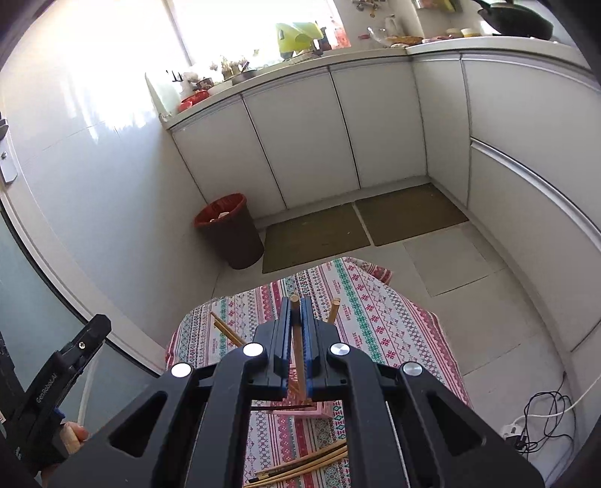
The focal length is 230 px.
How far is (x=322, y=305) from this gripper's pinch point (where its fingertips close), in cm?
36.5

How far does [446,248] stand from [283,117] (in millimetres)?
885

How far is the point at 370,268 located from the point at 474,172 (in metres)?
0.59

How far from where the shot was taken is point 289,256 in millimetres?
1063

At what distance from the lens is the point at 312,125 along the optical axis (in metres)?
0.94

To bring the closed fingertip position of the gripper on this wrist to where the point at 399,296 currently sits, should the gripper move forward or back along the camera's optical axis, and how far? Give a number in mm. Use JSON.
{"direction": "forward", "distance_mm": 310}

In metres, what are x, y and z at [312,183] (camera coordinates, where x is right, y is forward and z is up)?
(0.080, 1.127, 0.325)

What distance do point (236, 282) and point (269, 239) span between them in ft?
0.96

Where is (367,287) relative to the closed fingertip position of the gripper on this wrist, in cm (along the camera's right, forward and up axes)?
(15.1, 35.0, -4.8)

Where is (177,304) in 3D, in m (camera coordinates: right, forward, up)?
(-0.441, 0.759, -0.207)

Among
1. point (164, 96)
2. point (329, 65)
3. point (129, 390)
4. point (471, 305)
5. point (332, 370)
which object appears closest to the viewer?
point (332, 370)

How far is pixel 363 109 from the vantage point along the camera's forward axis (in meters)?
0.88

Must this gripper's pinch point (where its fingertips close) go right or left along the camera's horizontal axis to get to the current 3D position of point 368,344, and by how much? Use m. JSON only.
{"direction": "right", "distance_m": 0.129}

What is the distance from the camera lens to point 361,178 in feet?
3.65

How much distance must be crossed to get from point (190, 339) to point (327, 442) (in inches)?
16.26

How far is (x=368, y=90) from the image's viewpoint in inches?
32.24

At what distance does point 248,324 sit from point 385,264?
578mm

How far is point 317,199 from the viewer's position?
1190 mm

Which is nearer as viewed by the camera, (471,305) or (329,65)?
(471,305)

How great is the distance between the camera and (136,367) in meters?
0.40

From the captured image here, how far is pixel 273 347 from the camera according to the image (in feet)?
0.27

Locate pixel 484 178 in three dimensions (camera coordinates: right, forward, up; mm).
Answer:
(669, 593, 247)

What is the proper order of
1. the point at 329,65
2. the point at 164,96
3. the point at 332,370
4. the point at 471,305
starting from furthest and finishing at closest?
the point at 164,96 → the point at 329,65 → the point at 471,305 → the point at 332,370

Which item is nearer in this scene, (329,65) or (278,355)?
(278,355)

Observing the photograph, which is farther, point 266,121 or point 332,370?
point 266,121

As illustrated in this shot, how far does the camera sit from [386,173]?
109.2cm
